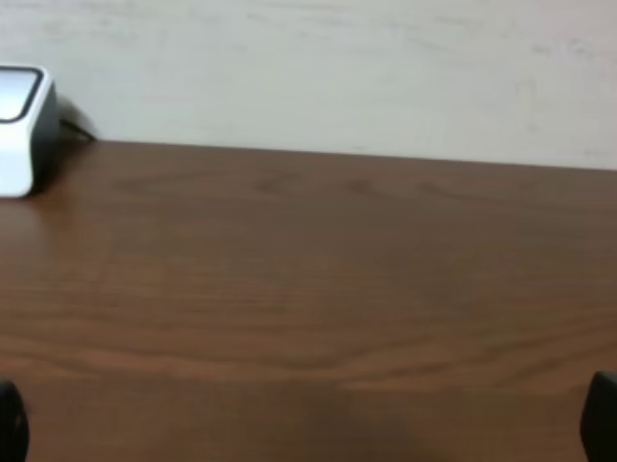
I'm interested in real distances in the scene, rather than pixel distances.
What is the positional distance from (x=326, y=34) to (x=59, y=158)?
294mm

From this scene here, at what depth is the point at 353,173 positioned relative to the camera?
56.1 centimetres

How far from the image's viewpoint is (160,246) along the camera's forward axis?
16.63 inches

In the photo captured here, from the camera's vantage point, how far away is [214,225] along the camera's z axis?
45.3 centimetres

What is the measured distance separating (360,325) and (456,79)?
0.33m

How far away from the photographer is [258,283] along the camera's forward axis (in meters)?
0.39

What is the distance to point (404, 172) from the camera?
1.887 feet

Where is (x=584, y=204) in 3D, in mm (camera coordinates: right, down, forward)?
(272, -27, 542)

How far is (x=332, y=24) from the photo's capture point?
1.759 feet

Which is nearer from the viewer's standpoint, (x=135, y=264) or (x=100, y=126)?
(x=135, y=264)

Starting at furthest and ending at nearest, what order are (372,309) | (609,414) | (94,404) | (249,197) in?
(249,197) → (372,309) → (94,404) → (609,414)

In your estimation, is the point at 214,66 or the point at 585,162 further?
the point at 585,162

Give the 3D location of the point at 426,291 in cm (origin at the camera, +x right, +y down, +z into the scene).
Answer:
(8.6, 4.4, 40.0)

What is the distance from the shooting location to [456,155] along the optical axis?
0.61 meters

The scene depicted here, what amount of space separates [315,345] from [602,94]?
45.0 cm

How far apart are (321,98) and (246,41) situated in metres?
0.10

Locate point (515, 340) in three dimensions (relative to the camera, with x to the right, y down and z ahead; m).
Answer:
(0.135, 0.072, 0.360)

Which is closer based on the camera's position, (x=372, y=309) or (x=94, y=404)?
(x=94, y=404)

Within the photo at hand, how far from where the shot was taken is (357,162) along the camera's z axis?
0.59m

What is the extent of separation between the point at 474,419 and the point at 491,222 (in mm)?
236

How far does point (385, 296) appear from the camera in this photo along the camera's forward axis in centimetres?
39.0

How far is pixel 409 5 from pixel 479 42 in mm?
83

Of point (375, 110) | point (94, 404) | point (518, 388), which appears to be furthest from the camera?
point (375, 110)
